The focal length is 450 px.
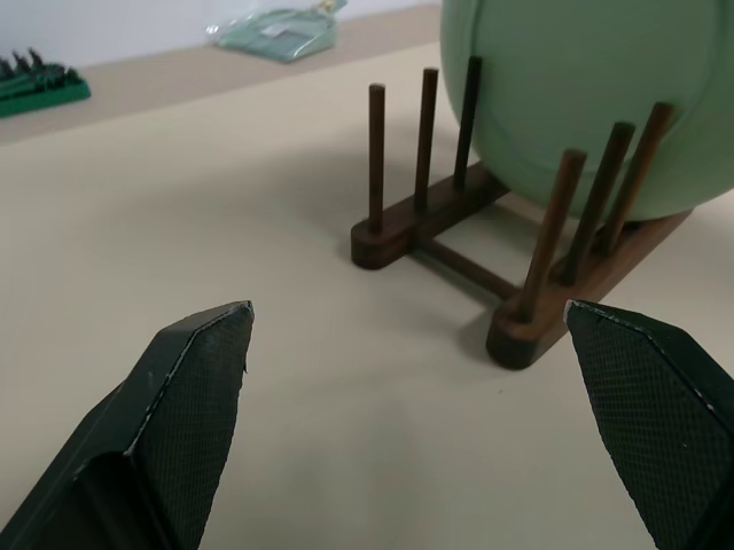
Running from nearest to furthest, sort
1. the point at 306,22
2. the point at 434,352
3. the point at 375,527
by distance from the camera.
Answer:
the point at 375,527 → the point at 434,352 → the point at 306,22

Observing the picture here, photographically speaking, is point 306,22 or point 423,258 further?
point 306,22

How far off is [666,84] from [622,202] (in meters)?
0.053

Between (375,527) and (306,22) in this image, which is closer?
(375,527)

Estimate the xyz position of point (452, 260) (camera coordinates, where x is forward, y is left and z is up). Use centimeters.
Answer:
(24.4, -4.6, 0.8)

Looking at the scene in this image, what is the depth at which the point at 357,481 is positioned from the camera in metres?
0.155

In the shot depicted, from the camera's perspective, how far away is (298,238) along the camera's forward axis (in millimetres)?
275

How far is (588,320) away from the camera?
0.094 m

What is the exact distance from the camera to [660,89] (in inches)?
7.64

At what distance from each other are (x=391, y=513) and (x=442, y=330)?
0.093 m

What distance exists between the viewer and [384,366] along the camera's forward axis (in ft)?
0.661

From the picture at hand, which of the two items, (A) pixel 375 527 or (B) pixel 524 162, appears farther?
(B) pixel 524 162

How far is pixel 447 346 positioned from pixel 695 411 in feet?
0.490

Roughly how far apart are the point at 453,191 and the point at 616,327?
0.706 feet

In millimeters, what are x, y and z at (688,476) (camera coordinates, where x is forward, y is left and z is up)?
(64, -46, -29)

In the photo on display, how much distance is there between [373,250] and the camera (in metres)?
0.249

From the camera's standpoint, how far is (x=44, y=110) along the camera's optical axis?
449mm

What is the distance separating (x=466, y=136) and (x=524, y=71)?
4.9 cm

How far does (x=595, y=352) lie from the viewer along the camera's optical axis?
0.091m

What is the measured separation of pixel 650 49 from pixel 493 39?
0.079 metres

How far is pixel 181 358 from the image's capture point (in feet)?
0.224

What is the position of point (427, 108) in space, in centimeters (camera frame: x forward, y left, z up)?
(23.7, -3.2, 8.8)

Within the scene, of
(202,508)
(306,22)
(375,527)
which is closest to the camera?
(202,508)
